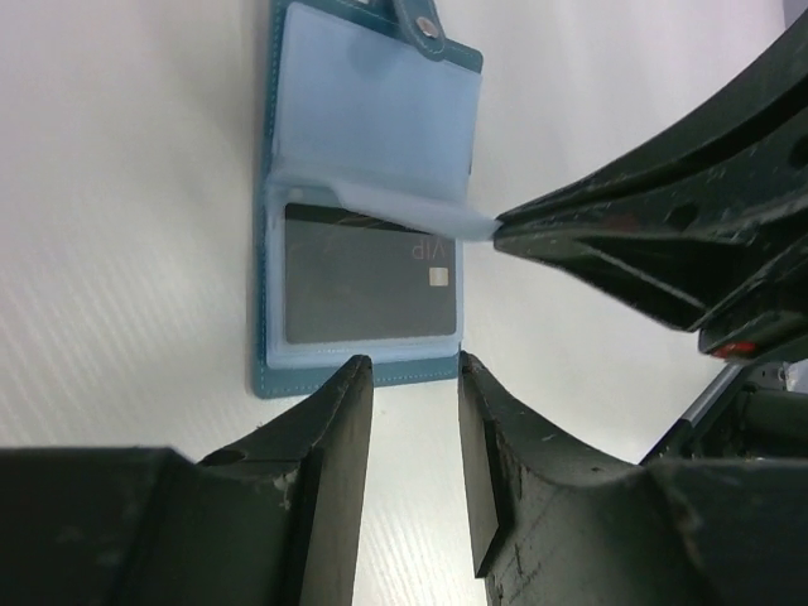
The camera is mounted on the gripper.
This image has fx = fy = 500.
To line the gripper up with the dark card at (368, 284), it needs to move 0.019 m left.
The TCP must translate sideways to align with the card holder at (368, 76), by 0.019 m left.
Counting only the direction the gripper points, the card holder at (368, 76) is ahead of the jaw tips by 0.118 m.
